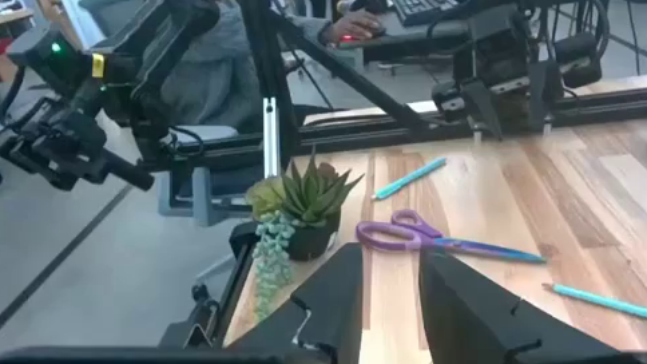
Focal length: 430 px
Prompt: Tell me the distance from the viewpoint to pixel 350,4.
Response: 135.9 centimeters.

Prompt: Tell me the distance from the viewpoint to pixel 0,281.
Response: 200.2 centimeters.

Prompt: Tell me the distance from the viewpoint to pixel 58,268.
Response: 203.2 centimeters.

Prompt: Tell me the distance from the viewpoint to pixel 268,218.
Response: 46.9 centimeters.

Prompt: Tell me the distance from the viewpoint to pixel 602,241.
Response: 43.8 centimeters.

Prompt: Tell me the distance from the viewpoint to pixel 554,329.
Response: 6.2 centimeters.

